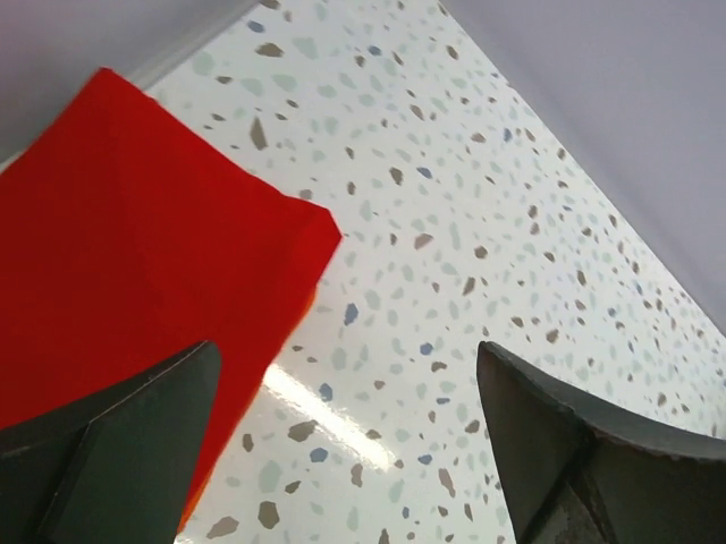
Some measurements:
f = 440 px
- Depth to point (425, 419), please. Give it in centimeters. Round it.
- Looks like 42 cm.
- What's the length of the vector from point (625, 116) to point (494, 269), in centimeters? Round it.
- 28 cm or so.
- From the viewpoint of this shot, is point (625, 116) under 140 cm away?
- Yes.
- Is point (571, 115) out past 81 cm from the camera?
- No.
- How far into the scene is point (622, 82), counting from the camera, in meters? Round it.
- I'd say 0.54 m.
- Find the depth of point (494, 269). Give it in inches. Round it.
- It's 20 in away.
